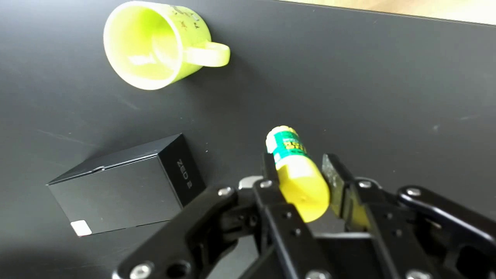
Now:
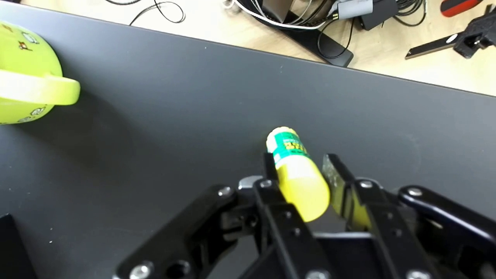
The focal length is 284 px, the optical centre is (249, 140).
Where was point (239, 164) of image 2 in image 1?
[335, 102]
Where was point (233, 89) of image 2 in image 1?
[334, 44]
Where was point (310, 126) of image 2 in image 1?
[396, 72]
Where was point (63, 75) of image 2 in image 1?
[212, 39]
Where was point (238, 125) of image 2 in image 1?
[336, 72]
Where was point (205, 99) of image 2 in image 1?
[312, 53]
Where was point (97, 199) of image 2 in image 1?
[234, 125]
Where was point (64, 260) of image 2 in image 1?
[215, 163]
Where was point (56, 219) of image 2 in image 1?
[209, 137]
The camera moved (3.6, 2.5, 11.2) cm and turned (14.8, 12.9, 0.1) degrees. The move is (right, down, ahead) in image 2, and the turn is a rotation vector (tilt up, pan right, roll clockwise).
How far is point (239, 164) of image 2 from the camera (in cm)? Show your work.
Same point in image 1: (335, 102)
Lens distortion: small
Corrected for the turn = (335, 102) rotated by (-14.8, -12.9, -0.1) degrees = (268, 176)
Parallax in x = 268 - 239 = 29 px
Pixels from centre = 268 - 249 = 19 px
Depth = (focal length * move right - pixels from centre * move ahead) / parallax = (284 * 3.6 - 19 * 11.2) / 29 = (1022.4 - 212.8) / 29 = 809.6 / 29 = 27.9 cm
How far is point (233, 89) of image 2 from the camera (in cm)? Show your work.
Same point in image 1: (334, 44)
Lens distortion: small
Corrected for the turn = (334, 44) rotated by (-14.8, -12.9, -0.1) degrees = (265, 123)
Parallax in y = 123 - 89 = 34 px
Pixels from centre = 123 - 140 = -17 px
Depth = (focal length * move down - pixels from centre * move ahead) / parallax = (284 * 2.5 - (-17) * 11.2) / 34 = (710 - (-190.4)) / 34 = 900.4 / 34 = 26.5 cm
